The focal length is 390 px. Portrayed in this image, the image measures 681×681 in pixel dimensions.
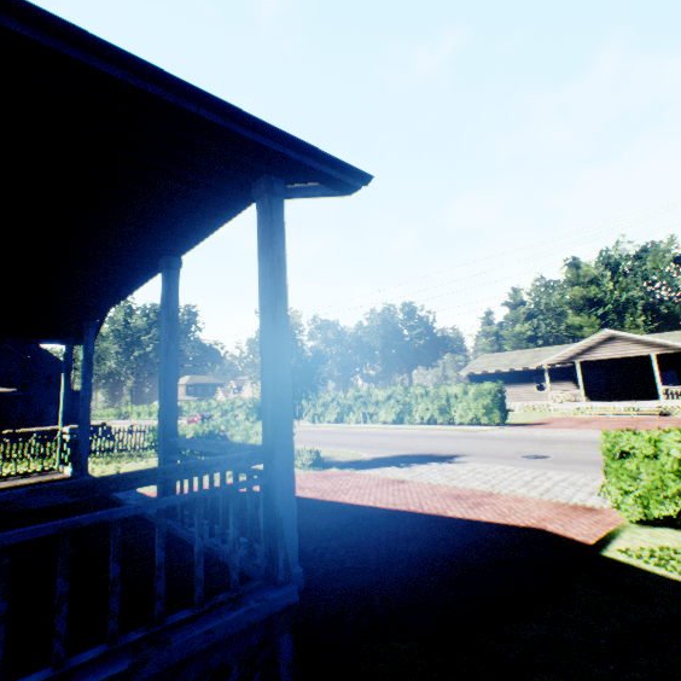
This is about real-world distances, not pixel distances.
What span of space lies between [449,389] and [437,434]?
5961 mm

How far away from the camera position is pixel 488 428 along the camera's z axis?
86.8 feet

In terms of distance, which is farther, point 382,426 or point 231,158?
point 382,426

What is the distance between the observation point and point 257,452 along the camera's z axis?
309 cm

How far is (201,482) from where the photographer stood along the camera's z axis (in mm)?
4283

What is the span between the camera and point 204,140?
296cm

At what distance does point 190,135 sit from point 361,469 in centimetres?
1434

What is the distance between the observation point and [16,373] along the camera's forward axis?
37108mm

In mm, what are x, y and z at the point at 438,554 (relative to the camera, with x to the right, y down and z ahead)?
(1492, 3245, 6024)

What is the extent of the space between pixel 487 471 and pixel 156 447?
50.9 feet

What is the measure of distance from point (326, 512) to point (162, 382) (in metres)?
5.23

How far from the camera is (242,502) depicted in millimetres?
9621

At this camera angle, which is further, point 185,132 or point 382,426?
point 382,426

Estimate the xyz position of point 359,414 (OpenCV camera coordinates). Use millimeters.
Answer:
(1720, 6865, 36484)

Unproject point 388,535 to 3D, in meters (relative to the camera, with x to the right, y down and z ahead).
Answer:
(0.84, 3.44, 7.00)

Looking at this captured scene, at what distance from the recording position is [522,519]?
26.6 feet

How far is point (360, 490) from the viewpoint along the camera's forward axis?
11.3 m

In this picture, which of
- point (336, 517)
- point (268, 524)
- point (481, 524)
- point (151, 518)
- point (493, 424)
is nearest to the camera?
point (268, 524)

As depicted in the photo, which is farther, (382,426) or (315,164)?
(382,426)

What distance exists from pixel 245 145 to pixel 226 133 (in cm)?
18

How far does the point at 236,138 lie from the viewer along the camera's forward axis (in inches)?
109

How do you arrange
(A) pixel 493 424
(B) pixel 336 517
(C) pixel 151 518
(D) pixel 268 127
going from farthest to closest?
(A) pixel 493 424 → (B) pixel 336 517 → (C) pixel 151 518 → (D) pixel 268 127

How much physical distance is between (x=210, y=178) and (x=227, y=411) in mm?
55918
